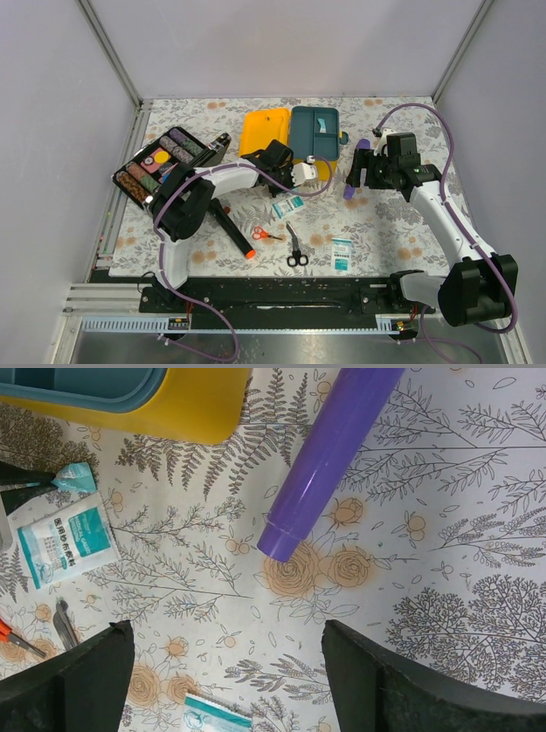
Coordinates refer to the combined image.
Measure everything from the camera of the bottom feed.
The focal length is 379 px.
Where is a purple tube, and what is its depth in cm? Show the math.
Pixel: (328, 451)
Edge pixels: (303, 444), (347, 468)
Apparent size = sqrt((347 - 303)^2 + (468 - 444)^2) = 50 px
True size: about 3.1 cm
Distance = focal length * true size / apparent size = 379 * 3.1 / 50 = 23.5 cm
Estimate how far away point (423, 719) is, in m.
0.072
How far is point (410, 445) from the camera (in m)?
0.242
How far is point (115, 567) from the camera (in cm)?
32.4
